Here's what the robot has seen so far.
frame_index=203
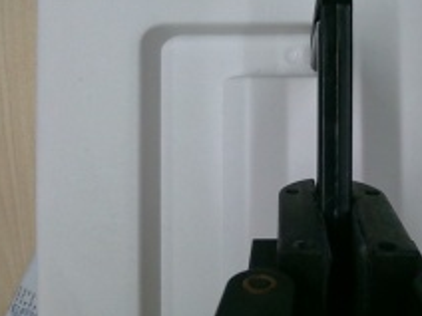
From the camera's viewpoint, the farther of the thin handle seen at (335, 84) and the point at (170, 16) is the point at (170, 16).
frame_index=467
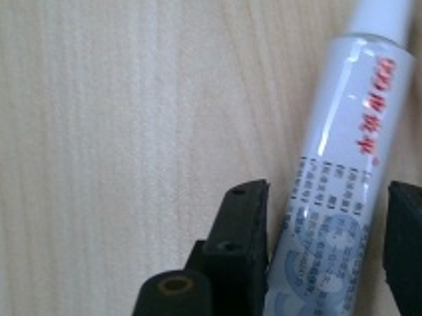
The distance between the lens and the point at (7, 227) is 13 centimetres.
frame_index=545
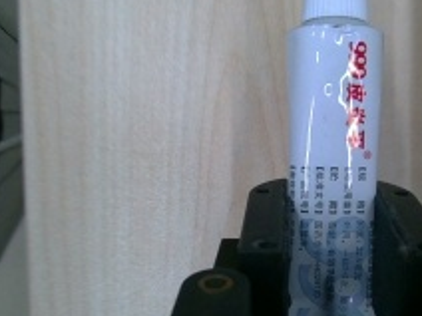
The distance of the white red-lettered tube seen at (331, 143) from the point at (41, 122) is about 10 centimetres.
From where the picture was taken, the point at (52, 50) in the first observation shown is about 13 centimetres away.
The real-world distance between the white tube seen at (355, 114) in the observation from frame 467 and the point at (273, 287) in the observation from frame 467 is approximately 4 centimetres.
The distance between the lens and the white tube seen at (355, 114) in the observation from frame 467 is 10 centimetres.
